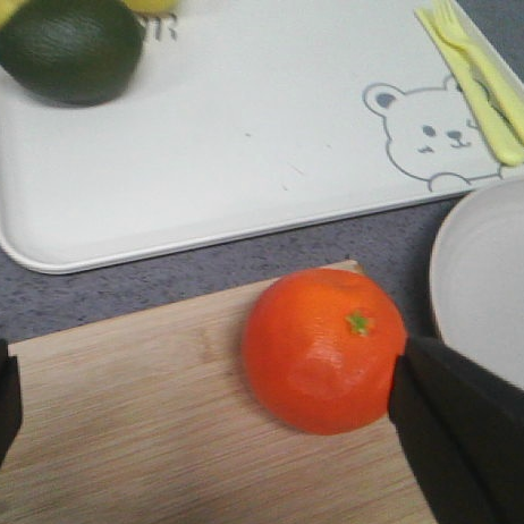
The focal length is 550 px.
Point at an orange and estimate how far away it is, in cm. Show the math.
Pixel: (324, 335)
Edges: (298, 427), (343, 272)
Span in pixels = √((343 - 298)² + (427 - 272)²) = 161 px
Actual span ≈ 6.9 cm
Distance from the camera = focal length · actual span / span in pixels = 550 · 6.9 / 161 = 23.6 cm
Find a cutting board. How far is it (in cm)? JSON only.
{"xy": [145, 442], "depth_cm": 24.2}
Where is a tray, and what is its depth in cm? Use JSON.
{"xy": [267, 116], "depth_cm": 37.9}
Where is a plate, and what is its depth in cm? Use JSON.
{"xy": [498, 267], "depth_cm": 33.4}
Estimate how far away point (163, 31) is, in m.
0.41
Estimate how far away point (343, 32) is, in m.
0.44
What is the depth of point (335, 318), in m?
0.23
